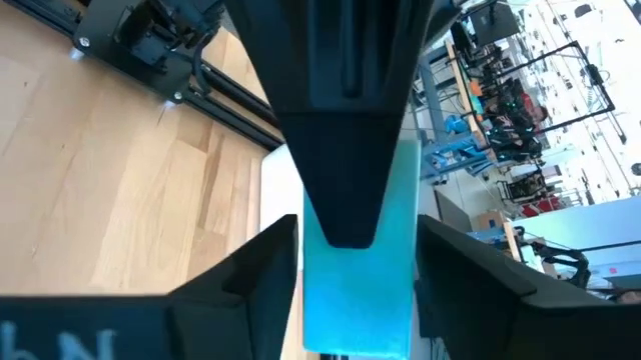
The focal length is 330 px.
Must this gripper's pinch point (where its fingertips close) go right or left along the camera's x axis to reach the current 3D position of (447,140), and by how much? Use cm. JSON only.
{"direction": "right", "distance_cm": 124.4}

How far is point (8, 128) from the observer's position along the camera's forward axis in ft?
0.929

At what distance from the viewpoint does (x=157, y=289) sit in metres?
0.342

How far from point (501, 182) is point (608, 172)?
1.526 meters

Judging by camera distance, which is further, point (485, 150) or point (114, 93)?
point (485, 150)

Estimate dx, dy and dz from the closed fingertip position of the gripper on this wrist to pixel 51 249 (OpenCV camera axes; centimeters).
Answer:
(-24.6, 4.2, 17.1)

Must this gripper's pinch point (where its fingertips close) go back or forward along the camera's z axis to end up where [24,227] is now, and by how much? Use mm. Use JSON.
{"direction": "forward", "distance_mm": 162}

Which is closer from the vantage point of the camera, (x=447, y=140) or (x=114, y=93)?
(x=114, y=93)

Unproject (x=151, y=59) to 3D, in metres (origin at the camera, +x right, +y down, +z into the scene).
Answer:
(-0.197, -0.143, 0.377)

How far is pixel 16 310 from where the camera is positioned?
0.112 ft

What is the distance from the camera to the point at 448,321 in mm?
82

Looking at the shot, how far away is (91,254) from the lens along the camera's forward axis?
0.303 metres

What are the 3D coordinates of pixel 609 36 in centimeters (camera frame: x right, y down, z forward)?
(350.5, -175.4, 387.9)

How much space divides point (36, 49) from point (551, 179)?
546.4 centimetres

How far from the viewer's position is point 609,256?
8.908 ft

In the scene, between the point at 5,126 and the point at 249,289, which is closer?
the point at 249,289

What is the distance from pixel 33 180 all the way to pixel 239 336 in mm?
333

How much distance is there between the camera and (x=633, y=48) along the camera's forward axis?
3746mm

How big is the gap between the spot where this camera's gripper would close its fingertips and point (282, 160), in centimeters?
38.9

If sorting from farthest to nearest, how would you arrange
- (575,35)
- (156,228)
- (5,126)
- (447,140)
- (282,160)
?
(575,35) > (447,140) > (282,160) > (156,228) > (5,126)

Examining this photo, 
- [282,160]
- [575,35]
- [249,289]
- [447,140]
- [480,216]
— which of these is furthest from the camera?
[480,216]

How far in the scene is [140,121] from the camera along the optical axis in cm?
38.2

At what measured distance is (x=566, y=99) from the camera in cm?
336.0

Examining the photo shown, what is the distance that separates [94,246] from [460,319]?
342 mm

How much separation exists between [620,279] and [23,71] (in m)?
3.748

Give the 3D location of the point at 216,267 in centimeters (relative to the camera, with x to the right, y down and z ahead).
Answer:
(-2.2, 1.9, 7.0)

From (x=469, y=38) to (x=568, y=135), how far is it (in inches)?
79.19
